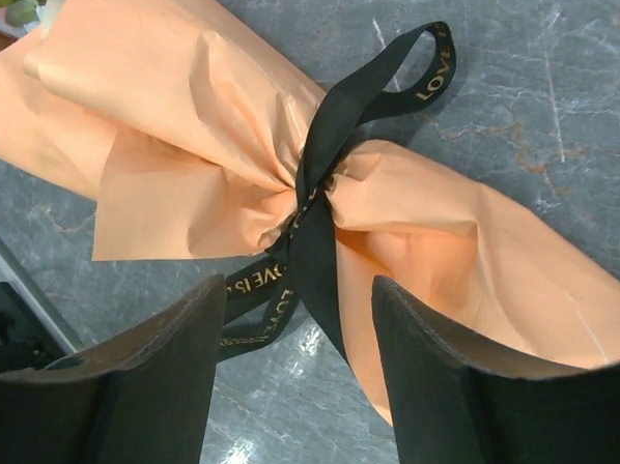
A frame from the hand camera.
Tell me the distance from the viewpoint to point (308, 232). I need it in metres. 0.208 m
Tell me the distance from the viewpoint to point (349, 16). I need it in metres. 0.264 m
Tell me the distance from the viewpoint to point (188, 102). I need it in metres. 0.214 m
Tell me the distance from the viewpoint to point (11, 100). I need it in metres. 0.252 m
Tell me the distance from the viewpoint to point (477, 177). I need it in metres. 0.226 m
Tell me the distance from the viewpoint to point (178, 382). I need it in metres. 0.092 m
